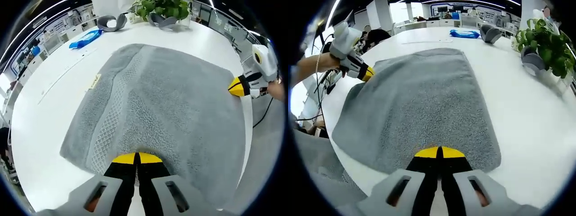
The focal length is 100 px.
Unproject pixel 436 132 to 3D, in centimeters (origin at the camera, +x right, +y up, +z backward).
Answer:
(0.0, -3.7, -12.7)

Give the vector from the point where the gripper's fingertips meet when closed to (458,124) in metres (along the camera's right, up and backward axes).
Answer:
(0.019, 0.028, -0.004)

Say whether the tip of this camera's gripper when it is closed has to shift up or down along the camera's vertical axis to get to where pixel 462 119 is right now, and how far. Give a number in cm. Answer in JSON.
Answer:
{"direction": "up", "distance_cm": 3.4}

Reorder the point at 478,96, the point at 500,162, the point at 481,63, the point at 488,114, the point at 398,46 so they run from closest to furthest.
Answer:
the point at 500,162 < the point at 488,114 < the point at 478,96 < the point at 481,63 < the point at 398,46

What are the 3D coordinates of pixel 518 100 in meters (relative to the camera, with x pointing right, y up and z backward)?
(0.184, 0.011, -0.156)

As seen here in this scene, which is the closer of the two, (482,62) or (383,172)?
(383,172)

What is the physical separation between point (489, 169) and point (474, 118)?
8.1cm

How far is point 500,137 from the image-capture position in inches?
4.71

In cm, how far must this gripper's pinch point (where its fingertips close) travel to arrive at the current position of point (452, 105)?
6.1

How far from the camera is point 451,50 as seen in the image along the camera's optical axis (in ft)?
0.947

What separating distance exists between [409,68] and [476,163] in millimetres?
255

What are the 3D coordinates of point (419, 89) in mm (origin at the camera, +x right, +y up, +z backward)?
(-34, 31, -182)

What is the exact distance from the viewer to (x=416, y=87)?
18.7 cm

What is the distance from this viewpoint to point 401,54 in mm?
326

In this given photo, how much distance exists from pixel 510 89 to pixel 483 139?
155 millimetres

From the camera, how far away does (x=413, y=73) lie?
219 mm

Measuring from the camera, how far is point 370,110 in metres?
0.162

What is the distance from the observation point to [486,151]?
10.3 centimetres

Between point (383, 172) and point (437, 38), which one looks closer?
point (383, 172)

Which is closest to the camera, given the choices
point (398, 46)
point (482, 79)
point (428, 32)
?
point (482, 79)

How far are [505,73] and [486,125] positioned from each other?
0.632 feet

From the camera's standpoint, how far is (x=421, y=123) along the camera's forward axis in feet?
0.449

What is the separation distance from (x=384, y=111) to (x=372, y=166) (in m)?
0.103

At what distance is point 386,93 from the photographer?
0.615 feet

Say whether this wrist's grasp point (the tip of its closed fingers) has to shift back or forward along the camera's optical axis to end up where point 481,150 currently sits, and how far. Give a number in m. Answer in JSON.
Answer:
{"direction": "back", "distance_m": 0.022}

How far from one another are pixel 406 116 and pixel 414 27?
11.642ft
